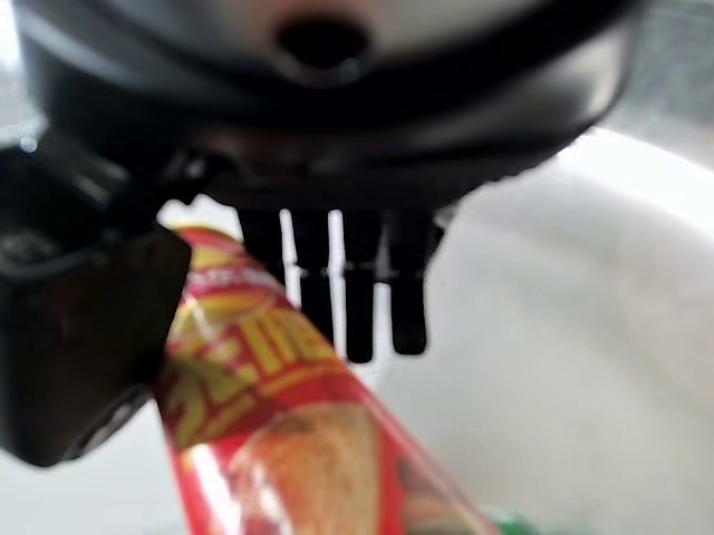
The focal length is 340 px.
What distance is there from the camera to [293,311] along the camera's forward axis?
0.092m

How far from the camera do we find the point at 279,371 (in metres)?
0.076

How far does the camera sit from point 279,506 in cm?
6.2

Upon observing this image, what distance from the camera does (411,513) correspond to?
0.063m

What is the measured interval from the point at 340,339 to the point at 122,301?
0.305 ft

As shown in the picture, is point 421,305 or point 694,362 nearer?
point 421,305

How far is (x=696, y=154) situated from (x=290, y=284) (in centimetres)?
28.7

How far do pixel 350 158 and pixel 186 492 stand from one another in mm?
78

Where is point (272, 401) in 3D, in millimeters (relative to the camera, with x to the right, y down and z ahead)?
(-18, 26, 72)

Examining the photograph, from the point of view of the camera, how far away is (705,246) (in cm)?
19.8

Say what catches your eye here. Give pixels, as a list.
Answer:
- red can (279, 424)

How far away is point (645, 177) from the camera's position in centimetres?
24.9

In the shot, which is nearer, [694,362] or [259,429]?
[259,429]

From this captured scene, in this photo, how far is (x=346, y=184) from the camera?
0.064m

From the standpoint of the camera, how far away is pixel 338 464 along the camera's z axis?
0.066 metres

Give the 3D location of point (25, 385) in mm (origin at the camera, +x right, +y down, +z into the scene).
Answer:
(-60, 19, 61)

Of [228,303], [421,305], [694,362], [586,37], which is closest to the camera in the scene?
[586,37]

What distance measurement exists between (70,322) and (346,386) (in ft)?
0.184
